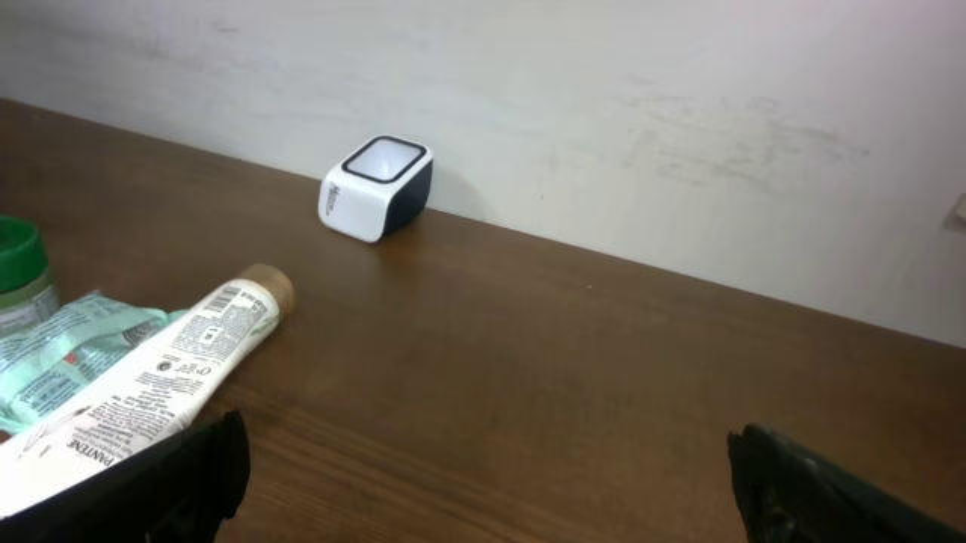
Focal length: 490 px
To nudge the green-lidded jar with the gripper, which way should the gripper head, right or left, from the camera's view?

left

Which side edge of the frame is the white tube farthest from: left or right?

right

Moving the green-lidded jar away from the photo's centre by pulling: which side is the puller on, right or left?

left

